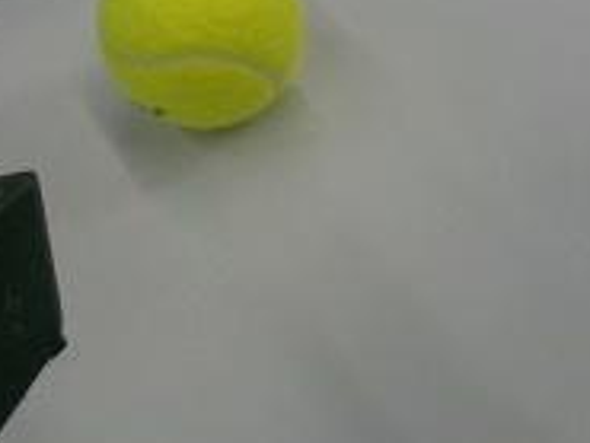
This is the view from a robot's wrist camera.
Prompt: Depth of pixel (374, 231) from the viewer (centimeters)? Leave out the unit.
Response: 22

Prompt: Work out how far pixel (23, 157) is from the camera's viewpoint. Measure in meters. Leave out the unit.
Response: 0.25

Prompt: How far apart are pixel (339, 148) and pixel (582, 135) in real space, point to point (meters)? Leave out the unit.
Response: 0.09

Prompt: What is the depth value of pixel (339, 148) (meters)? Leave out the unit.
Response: 0.24

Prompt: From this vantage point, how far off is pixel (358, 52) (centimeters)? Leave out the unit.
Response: 27

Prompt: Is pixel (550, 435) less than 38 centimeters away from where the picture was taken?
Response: Yes.

